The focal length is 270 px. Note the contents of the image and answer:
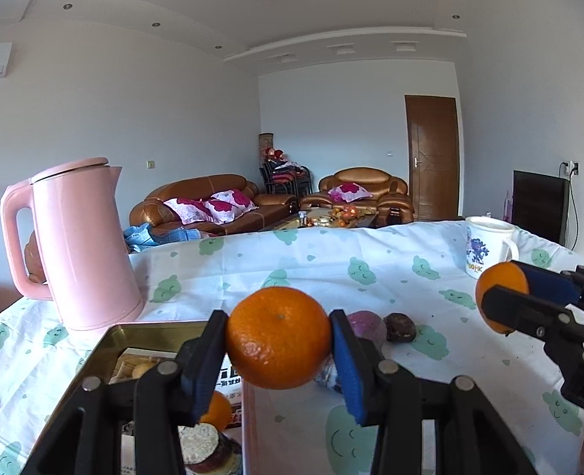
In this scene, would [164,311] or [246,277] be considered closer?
[164,311]

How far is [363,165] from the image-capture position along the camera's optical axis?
13.712 feet

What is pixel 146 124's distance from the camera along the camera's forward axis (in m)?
2.454

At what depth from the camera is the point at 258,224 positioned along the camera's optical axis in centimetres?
282.5

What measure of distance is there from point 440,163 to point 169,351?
14.947 ft

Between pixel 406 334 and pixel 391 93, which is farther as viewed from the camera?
pixel 391 93

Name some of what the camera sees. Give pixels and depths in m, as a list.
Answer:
- purple fruit (368, 328): 0.224 m
- dark passion fruit (401, 327): 0.253 m
- gold-lined pink tin (142, 330): 0.234 m
- mandarin (279, 337): 0.095 m
- pink kettle (82, 248): 0.254 m
- white mug (485, 252): 0.358 m

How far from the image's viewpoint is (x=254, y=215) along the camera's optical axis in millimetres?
2976

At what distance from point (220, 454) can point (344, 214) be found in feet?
7.080

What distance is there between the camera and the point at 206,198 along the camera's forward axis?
9.783ft

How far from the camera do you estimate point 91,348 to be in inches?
9.45

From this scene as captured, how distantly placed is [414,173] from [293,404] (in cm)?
443.5

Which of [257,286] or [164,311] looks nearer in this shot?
[164,311]

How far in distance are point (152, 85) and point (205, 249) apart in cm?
305.7

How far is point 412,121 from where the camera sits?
373.6cm

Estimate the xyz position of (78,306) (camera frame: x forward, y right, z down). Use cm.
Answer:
(25.4, -27.7, 8.7)

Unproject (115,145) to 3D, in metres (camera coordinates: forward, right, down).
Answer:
(2.140, -1.767, -0.963)

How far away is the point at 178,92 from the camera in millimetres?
2816
